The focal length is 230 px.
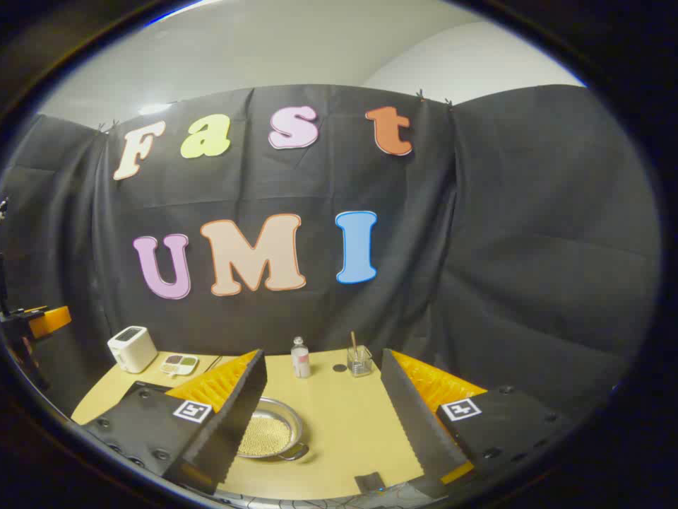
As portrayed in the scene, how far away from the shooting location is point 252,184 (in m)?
0.740

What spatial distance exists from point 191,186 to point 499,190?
1112mm

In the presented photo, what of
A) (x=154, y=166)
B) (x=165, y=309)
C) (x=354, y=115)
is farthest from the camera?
(x=354, y=115)

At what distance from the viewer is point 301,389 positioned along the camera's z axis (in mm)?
639

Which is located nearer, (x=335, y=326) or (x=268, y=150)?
(x=268, y=150)

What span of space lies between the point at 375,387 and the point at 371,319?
1.102 feet

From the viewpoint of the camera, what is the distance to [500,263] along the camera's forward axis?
631 mm

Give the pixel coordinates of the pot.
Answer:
(271, 430)

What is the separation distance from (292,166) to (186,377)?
1.009 m

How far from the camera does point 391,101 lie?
818mm

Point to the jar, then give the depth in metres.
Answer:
[359,360], 0.725 metres

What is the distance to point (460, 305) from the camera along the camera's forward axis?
800 millimetres

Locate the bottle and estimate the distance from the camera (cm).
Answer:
(300, 358), 68.5 cm

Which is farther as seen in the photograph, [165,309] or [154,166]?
[165,309]

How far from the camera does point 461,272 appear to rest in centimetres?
80.9

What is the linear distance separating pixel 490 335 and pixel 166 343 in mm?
1335

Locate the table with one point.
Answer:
[352, 424]

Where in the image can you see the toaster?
(131, 348)

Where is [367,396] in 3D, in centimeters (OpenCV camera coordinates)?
(10.2, 51.8, 59.7)

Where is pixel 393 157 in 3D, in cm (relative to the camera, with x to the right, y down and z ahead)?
(23.4, -46.2, 85.4)

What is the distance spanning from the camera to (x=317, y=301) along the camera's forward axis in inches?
34.14

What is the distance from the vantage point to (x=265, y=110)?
28.09 inches
